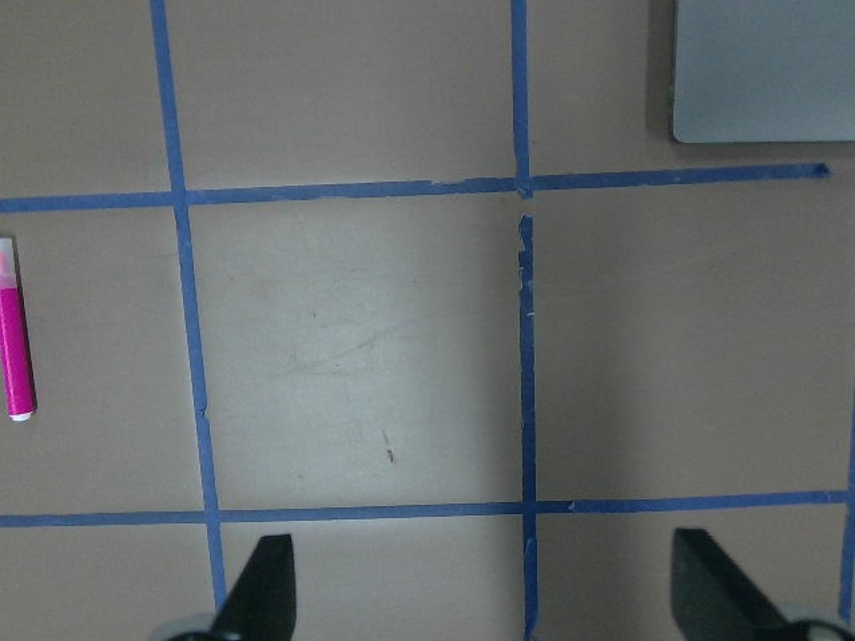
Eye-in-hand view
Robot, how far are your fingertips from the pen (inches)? Approx. 16.7 in.
